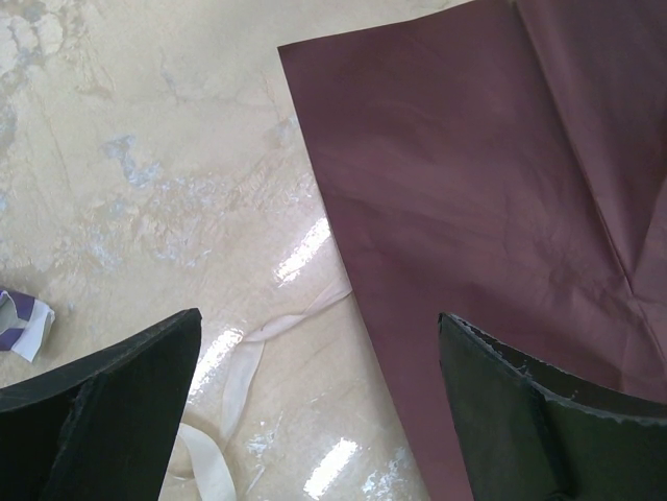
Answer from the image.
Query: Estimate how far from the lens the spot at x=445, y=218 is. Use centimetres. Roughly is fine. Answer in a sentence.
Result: From where the picture was taken, the spot at x=445, y=218 is about 40 cm away.
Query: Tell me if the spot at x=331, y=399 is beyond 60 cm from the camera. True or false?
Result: false
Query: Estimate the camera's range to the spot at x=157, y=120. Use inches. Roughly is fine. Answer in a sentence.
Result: The z-distance from the camera to the spot at x=157, y=120 is 15 in.
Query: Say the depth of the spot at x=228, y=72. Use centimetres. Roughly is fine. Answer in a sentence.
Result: The spot at x=228, y=72 has a depth from the camera of 40 cm.
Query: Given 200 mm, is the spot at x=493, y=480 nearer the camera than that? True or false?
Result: true
